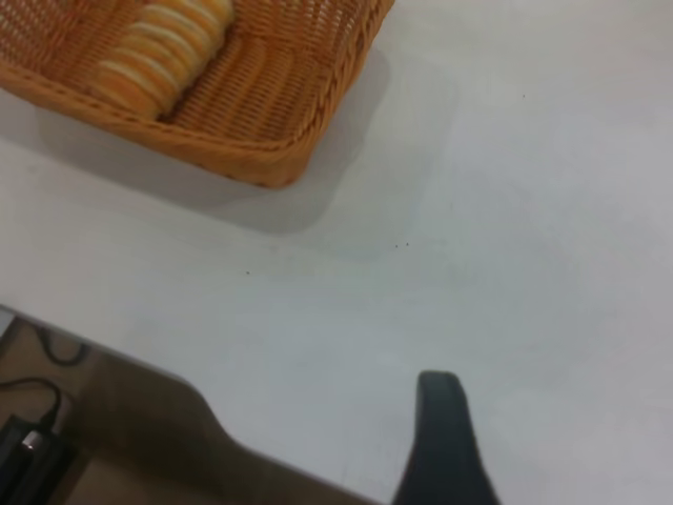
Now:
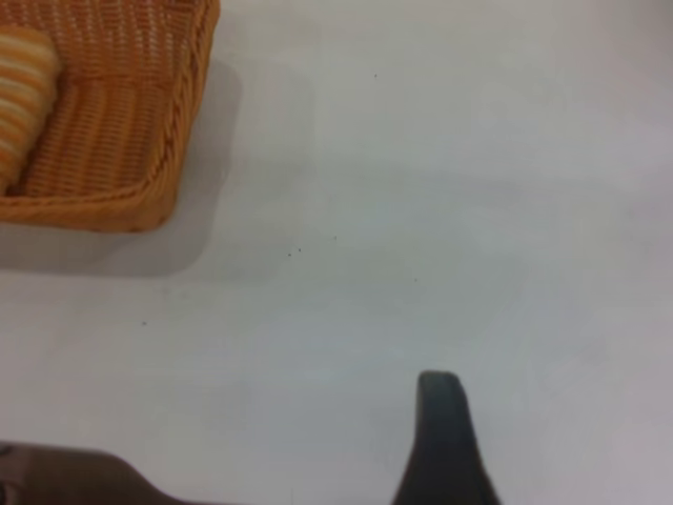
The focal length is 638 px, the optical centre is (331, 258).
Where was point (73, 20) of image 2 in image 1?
out of view
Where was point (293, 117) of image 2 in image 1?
[434, 117]
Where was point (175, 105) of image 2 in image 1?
[333, 77]
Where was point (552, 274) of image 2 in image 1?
[657, 336]
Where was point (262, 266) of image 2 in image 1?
[368, 250]
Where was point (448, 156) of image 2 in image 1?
[579, 192]
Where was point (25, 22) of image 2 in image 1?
out of view
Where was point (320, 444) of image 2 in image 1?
[381, 432]
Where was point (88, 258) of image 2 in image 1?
[212, 199]
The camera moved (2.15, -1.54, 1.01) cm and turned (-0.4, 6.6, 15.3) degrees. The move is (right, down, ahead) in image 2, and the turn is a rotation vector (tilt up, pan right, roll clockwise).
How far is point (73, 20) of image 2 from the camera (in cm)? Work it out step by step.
In image 1: out of view, so can't triangulate
Estimated depth ~ 50.2 cm
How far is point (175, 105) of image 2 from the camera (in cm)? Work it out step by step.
In image 1: (333, 77)
Lens distortion: small
Without the rotation = (333, 77) rotated by (0.4, -6.6, -15.3) degrees = (211, 86)
Disparity in x = 211 - 175 = 36 px
Pixels from centre = 211 - 331 = -120 px
Depth = (focal length * move right - pixels from centre * move ahead) / disparity = (638 * 2.15 - (-120) * 1.01) / 36 = (1371.7 - (-121.2)) / 36 = 1492.9 / 36 = 41.5 cm
